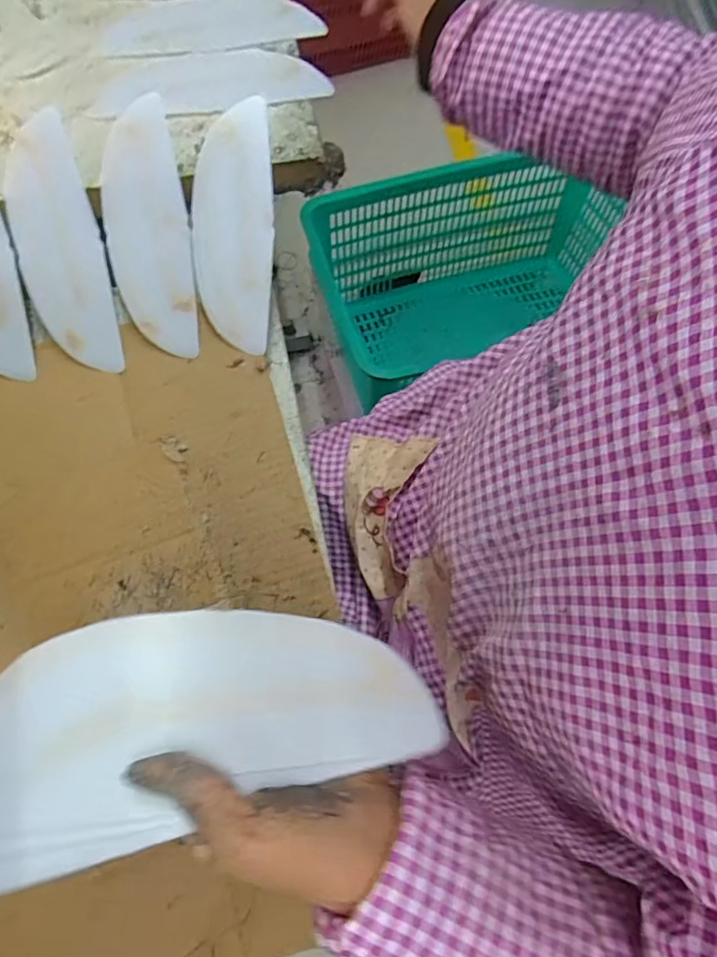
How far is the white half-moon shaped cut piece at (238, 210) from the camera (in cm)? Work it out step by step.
Endpoints: (248, 97), (248, 355)
Physical span: about 23.2 cm
Apparent span = 355 - 97 = 258 px
Focal length: about 560 px
Depth = focal length * physical span / apparent span = 560 * 23.2 / 258 = 50.4 cm
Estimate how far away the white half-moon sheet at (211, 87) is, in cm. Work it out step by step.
Endpoints: (89, 112), (334, 89)
Physical span: about 23.1 cm
Apparent span = sqrt((334 - 89)^2 + (112 - 89)^2) = 246 px
Depth = focal length * physical span / apparent span = 560 * 23.1 / 246 = 52.6 cm
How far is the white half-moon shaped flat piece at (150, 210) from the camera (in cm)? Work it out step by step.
Endpoints: (140, 97), (173, 355)
Physical span: about 23.5 cm
Apparent span = sqrt((173 - 140)^2 + (355 - 97)^2) = 260 px
Depth = focal length * physical span / apparent span = 560 * 23.5 / 260 = 50.6 cm
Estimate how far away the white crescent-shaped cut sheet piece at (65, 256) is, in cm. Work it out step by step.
Endpoints: (38, 112), (101, 371)
Physical span: about 23.6 cm
Apparent span = sqrt((101 - 38)^2 + (371 - 112)^2) = 267 px
Depth = focal length * physical span / apparent span = 560 * 23.6 / 267 = 49.5 cm
